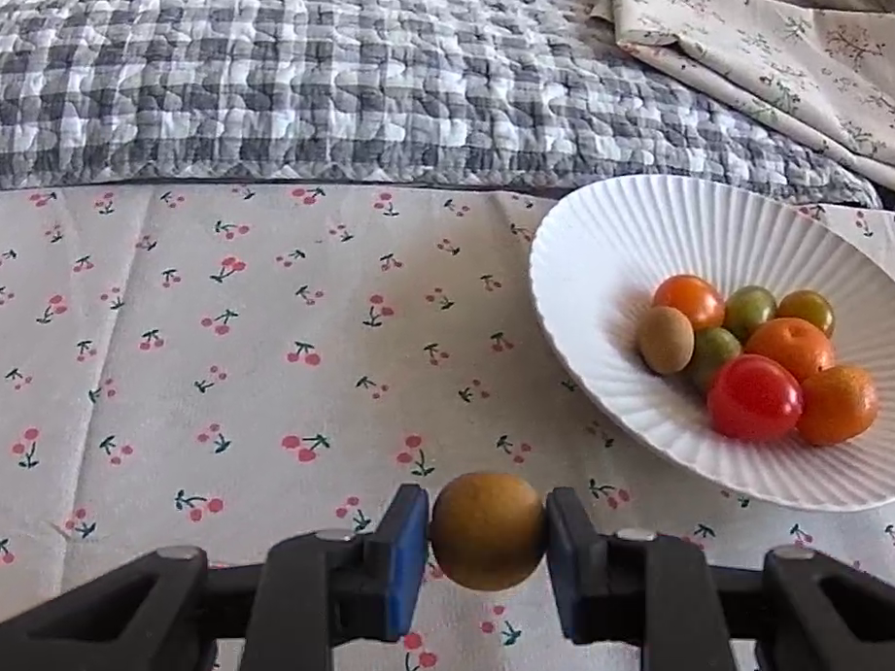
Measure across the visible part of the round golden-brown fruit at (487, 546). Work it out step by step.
Physical size ≈ 2.5 cm
Edges: (487, 472), (487, 591)
Size in the image = 591 - 472 = 119 px
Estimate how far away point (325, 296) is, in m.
0.328
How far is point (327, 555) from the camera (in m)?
0.101
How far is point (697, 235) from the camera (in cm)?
37.8
